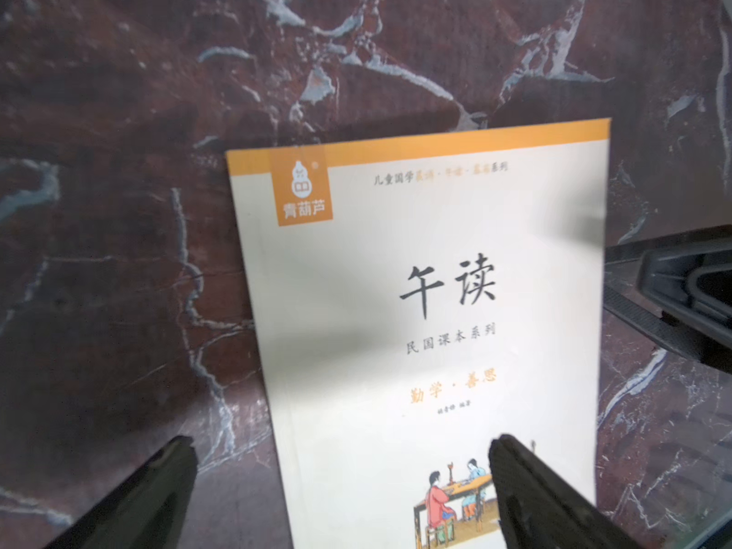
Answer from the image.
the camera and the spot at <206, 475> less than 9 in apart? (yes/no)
Yes
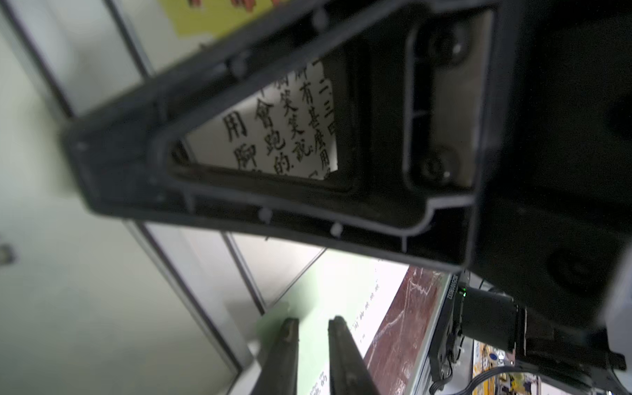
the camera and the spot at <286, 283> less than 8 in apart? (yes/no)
Yes
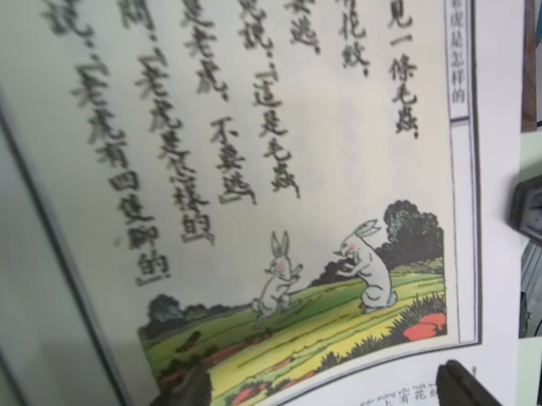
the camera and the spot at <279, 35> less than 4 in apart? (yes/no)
Yes
